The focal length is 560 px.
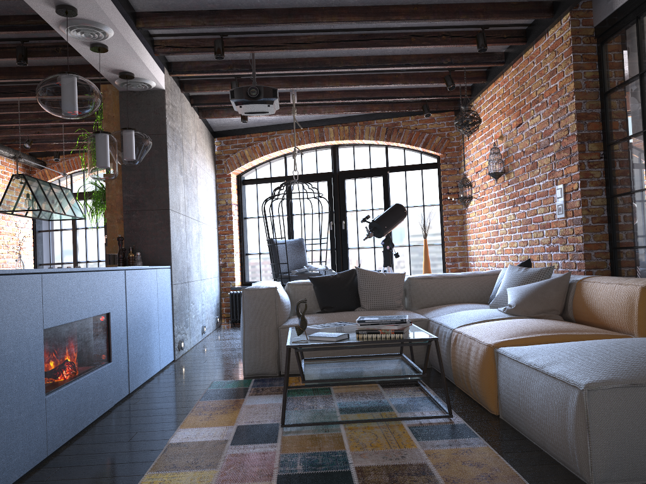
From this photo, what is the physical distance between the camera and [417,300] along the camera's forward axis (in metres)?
4.83

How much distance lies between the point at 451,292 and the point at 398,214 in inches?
73.5

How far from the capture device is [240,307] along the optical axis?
24.7 feet

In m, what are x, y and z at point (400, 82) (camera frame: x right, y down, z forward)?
(0.80, -1.69, 5.77)

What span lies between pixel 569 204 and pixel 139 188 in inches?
141

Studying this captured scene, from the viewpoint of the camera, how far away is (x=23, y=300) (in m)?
2.30

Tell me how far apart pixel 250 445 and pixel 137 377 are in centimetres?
163

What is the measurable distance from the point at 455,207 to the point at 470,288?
95.7 inches

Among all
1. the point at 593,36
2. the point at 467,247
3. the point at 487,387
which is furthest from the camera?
the point at 467,247

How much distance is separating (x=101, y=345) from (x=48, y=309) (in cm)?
74

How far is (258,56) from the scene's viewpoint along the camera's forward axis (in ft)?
16.9

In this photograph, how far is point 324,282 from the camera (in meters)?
4.65

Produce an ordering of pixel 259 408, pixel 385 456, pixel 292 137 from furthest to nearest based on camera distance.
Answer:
pixel 292 137 → pixel 259 408 → pixel 385 456

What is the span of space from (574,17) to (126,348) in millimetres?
3945

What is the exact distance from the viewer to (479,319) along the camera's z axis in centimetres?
357

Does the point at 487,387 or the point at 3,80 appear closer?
the point at 487,387

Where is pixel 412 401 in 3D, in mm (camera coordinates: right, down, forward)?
(502, 873, 3127)

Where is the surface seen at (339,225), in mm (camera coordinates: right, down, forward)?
(230, -280, 7706)

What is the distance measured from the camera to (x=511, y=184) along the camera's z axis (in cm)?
538

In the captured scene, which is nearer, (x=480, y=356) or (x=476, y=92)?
(x=480, y=356)

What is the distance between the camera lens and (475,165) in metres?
6.45

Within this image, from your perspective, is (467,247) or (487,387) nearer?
(487,387)

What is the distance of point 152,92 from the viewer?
4.98 meters
